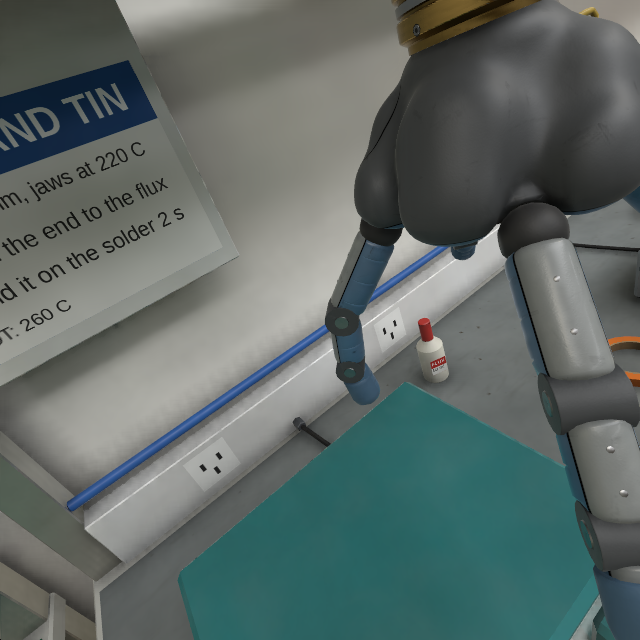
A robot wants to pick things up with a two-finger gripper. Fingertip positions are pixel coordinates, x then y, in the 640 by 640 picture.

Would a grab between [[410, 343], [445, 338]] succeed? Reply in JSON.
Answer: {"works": true}

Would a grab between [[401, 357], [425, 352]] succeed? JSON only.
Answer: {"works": false, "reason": "misses"}

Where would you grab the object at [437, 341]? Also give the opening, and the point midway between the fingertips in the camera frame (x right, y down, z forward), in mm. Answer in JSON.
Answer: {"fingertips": [[409, 344], [446, 336]], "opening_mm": 52, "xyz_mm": [155, 30, 530]}

